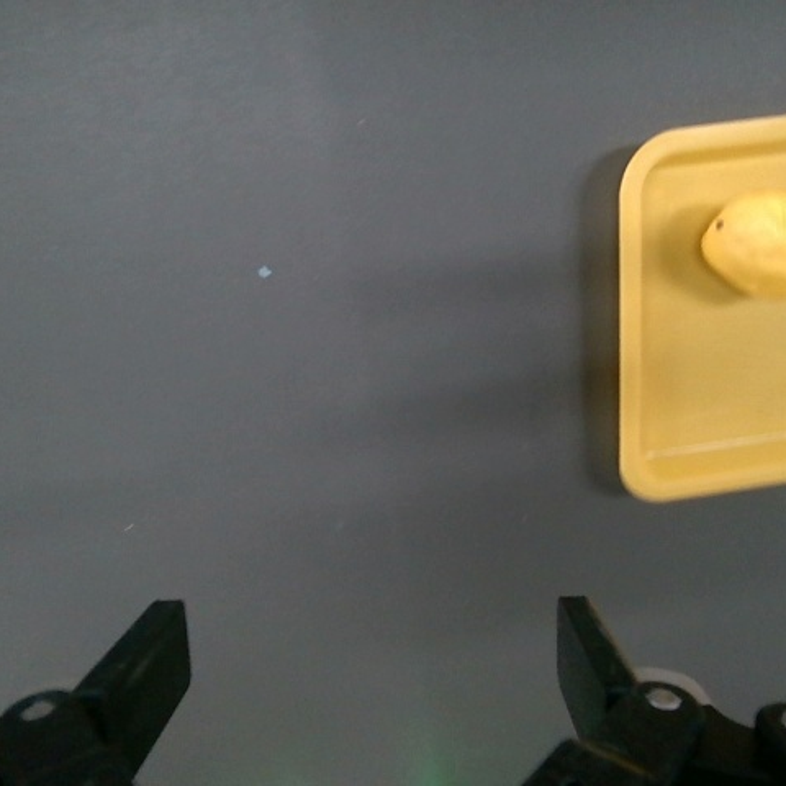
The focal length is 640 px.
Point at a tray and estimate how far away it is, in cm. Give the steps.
Position in the image: (745, 392)
Opposite edges: (776, 118), (776, 483)
Size in pixels = 483 − 118 = 365 px
Physical size ≈ 26.5 cm
Distance from the camera = focal length × physical size ÷ size in pixels = 640 × 26.5 ÷ 365 = 46.5 cm
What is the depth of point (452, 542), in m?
0.515
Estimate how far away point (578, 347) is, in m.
0.465
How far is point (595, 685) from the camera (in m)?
0.117
